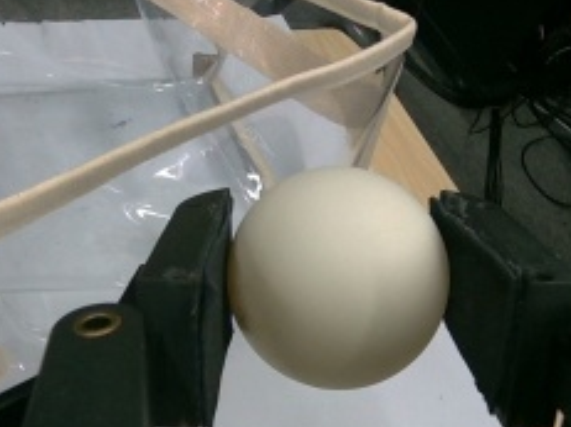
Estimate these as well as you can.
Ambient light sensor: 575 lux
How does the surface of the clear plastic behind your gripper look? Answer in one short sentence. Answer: It is see-through and shiny, with bright glints of reflected light.
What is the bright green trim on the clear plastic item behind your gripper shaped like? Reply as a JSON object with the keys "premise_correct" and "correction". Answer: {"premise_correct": false, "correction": "The trim on the clear plastic item is beige, not bright green."}
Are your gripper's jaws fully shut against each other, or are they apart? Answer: Apart, with an object between them.
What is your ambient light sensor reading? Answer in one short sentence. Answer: The ambient light sensor reads 575 lux.
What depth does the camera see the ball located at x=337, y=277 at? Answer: ~0.082 m
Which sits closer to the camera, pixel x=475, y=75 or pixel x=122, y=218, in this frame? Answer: Pixel x=122, y=218
